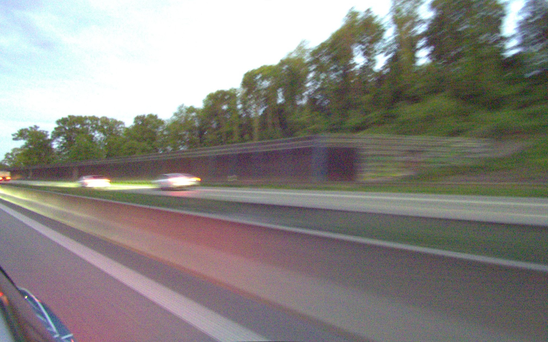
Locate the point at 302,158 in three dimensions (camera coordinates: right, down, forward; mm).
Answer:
(3161, -1070, 27024)

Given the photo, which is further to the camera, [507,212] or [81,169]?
[81,169]

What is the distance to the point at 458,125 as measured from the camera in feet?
114

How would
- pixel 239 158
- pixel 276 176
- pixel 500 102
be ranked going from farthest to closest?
1. pixel 500 102
2. pixel 239 158
3. pixel 276 176

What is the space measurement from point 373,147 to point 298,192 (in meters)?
8.93

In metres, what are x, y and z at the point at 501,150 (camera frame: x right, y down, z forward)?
(21.96, -1.78, 27.03)

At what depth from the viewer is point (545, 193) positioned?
1544cm

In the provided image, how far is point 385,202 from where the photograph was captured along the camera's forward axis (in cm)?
1363

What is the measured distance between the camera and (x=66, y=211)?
8802 millimetres

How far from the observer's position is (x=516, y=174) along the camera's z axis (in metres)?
22.9

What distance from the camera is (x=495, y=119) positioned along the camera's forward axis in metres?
32.0

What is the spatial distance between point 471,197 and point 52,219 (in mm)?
19306

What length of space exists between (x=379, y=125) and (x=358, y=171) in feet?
93.4

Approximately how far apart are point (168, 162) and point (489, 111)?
45760mm

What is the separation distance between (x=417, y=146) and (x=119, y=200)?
25877 millimetres

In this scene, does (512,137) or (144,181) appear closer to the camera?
(512,137)

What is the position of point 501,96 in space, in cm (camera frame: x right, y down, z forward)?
(3121, -965, 3837)

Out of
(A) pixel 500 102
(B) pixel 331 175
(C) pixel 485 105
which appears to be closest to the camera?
(B) pixel 331 175

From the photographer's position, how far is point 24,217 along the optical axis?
9.97 metres

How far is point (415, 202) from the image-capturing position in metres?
13.4

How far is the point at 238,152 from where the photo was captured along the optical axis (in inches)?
1310

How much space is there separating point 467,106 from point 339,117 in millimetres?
22059

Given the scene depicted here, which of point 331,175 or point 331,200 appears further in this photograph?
point 331,175
